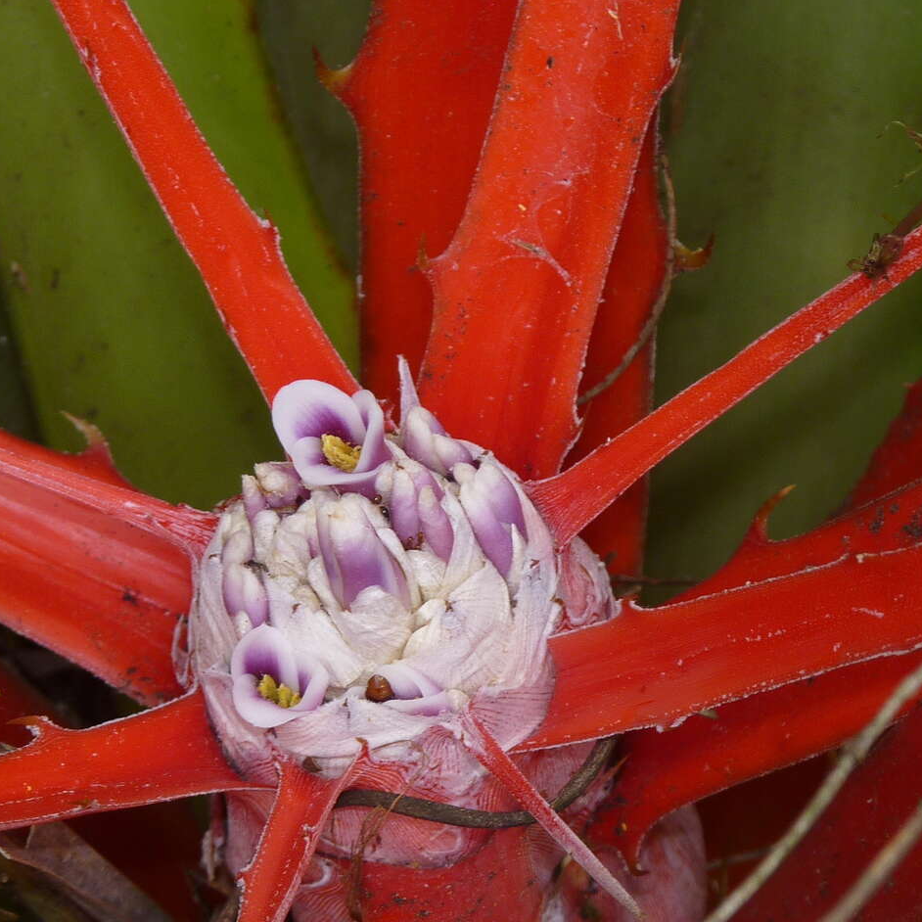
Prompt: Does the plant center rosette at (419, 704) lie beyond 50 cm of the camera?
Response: No.

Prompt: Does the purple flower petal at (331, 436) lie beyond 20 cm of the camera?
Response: Yes.

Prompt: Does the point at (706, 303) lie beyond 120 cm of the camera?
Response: No.

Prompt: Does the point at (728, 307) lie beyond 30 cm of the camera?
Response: Yes.

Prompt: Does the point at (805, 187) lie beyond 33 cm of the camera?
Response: Yes.

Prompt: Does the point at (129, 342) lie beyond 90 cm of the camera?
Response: No.

